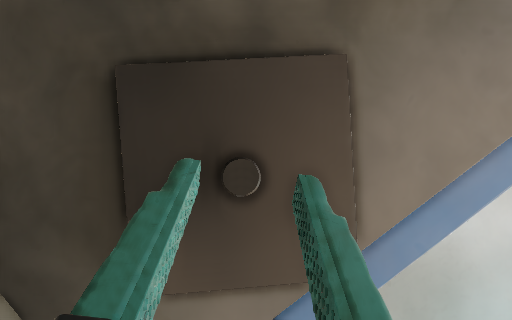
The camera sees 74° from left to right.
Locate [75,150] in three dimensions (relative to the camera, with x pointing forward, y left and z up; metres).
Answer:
(0.230, 0.123, 0.006)

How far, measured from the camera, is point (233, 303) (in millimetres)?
239

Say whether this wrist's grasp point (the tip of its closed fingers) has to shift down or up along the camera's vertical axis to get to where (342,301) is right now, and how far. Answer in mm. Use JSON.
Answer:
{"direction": "down", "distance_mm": 26}

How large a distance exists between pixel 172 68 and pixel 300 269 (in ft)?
0.508

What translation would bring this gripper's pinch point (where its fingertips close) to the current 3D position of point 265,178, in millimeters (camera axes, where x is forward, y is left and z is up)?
(52, -10, -1)

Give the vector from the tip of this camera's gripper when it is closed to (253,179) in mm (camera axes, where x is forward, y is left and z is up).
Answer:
(34, -3, -1)

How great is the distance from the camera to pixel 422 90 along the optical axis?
0.242 m

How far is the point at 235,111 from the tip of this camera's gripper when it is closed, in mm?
66

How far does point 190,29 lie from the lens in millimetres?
232

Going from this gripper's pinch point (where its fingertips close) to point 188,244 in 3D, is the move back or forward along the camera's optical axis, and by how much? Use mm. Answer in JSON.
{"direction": "forward", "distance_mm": 51}

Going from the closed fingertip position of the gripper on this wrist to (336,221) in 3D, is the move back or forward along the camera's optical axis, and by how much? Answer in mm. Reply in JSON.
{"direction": "back", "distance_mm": 41}

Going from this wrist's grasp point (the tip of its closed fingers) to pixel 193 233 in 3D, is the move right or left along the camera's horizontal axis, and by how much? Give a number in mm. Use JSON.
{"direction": "left", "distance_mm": 36}

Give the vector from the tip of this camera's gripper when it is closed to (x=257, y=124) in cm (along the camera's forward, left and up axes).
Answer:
(5.1, -0.5, 3.4)

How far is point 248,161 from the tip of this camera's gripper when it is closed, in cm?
3.5

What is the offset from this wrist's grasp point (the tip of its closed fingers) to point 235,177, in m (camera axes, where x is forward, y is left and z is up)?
(0.033, 0.008, 0.001)

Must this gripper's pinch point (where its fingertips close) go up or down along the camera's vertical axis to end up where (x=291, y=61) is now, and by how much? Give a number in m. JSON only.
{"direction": "up", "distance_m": 0.075}

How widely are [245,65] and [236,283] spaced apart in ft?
0.466

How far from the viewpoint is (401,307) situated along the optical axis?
1129 mm

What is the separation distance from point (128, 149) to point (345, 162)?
141mm

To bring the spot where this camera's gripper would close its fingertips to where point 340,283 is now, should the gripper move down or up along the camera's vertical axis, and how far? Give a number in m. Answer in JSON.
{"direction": "down", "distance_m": 0.024}
